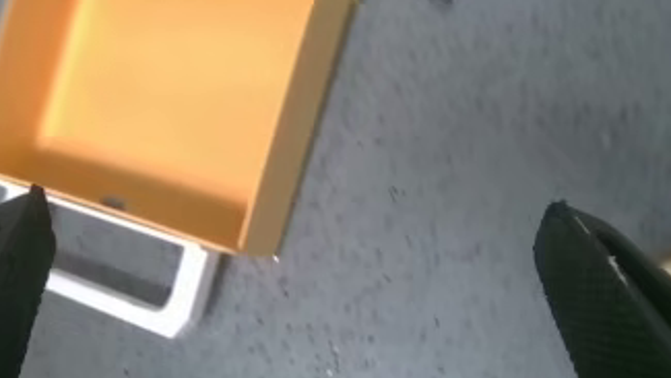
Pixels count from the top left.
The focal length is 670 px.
Pixel (85, 67) is at a depth of 17.5 inches.
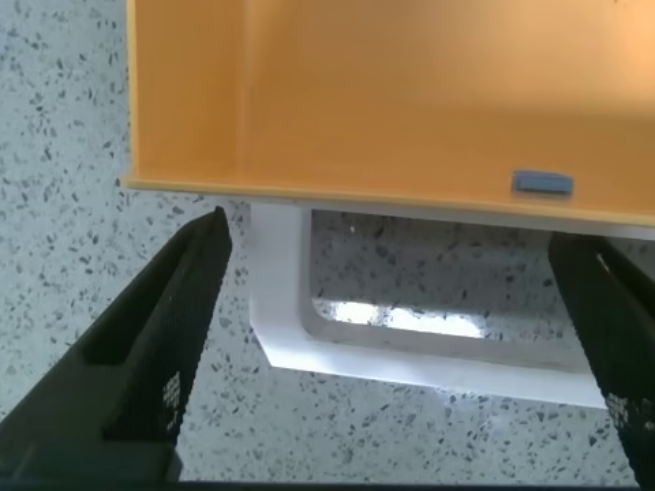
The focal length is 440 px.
Pixel (163, 257) is at a depth of 3.9 inches.
